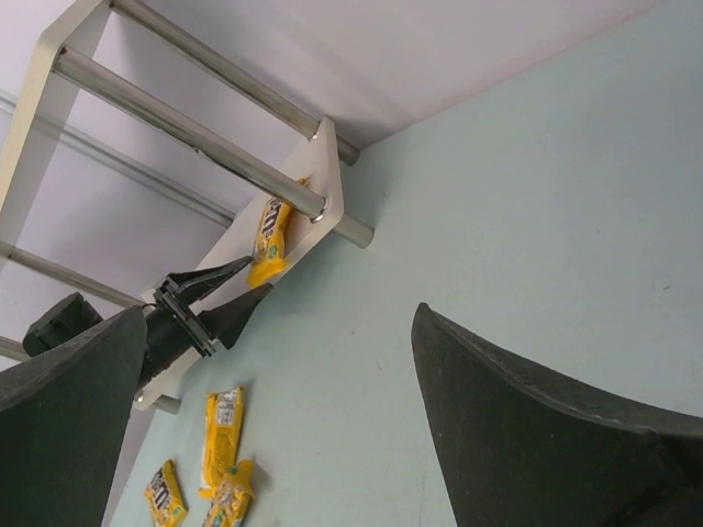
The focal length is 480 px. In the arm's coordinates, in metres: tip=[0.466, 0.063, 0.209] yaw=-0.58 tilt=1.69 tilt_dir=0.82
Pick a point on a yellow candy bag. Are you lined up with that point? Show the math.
Yellow candy bag: at (269, 262)
Going straight down, the gripper lands at: (617, 488)
Offset right in the picture ≈ -0.170 m
Offset up in the picture ≈ 0.278 m
Picture right, in the arm's axes = (cos(yaw), sin(yaw)) = (cos(-0.58), sin(-0.58)) = (0.836, -0.548)
Picture up, in the arm's axes = (-sin(yaw), cos(yaw)) = (0.548, 0.836)
Move = offset right · picture right + offset up · picture up = -0.170 · (0.836, -0.548) + 0.278 · (0.548, 0.836) = (0.010, 0.326) m
New position = tip + move = (0.466, 0.063) + (0.010, 0.326) = (0.476, 0.389) m
Distance to move = √(0.010² + 0.326²) = 0.326 m
Lined up (within 0.02 m)? 0.326 ≥ 0.02, so no
